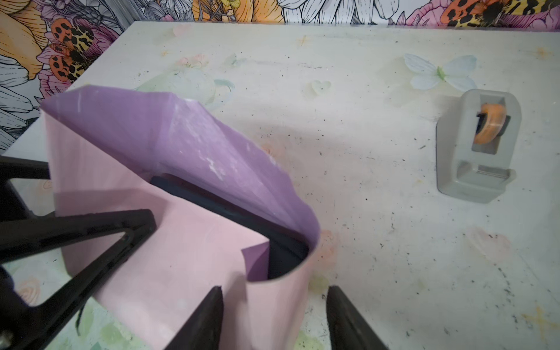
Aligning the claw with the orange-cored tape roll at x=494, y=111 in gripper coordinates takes 9.3 in to the right and 2.4 in up.
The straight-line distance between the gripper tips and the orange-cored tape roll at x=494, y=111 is 11.3 in.
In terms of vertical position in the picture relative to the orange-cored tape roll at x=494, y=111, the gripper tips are further down.
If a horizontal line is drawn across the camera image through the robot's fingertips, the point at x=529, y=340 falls below it.
